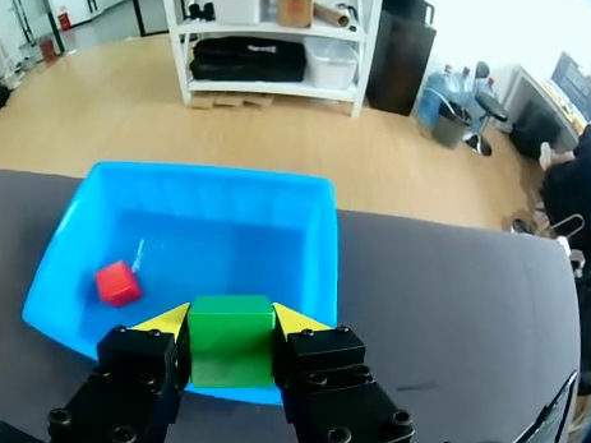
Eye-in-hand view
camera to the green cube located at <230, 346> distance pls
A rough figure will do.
About 9 centimetres.
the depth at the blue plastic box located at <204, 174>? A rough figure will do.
About 21 centimetres from the camera.
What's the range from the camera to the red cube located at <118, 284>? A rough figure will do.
Depth: 19 centimetres.
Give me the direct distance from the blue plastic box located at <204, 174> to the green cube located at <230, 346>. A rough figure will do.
They're about 16 centimetres apart.
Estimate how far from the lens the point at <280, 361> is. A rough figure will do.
It's roughly 9 centimetres from the lens.
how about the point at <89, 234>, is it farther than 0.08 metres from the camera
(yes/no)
Yes
